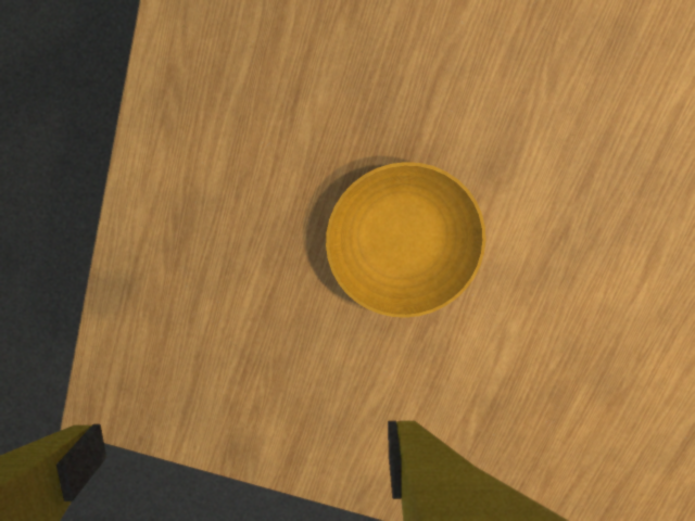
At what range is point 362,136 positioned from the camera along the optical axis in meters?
0.428

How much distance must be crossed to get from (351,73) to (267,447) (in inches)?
15.46

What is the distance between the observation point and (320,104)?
1.381 ft

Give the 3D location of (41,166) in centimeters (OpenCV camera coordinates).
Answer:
(-73.1, -22.5, 113.4)

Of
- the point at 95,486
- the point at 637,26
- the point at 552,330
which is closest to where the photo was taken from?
the point at 637,26

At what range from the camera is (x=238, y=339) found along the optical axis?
48.3cm

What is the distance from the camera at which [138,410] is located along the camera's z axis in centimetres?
50.7

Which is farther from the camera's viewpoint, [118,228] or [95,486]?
[95,486]

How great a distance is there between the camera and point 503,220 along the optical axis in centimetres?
44.7

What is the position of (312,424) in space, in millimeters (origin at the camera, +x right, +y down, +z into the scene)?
(-38, 177, 509)

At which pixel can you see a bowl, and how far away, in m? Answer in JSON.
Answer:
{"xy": [405, 239], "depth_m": 0.449}

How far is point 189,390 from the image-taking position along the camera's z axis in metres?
0.500

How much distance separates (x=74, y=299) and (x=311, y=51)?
1.094m

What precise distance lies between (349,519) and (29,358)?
3.284 feet

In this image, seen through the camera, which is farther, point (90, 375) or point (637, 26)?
point (90, 375)

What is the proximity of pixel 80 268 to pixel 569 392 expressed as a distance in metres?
1.156

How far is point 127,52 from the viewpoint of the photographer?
106.3 centimetres

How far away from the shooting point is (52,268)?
47.36 inches
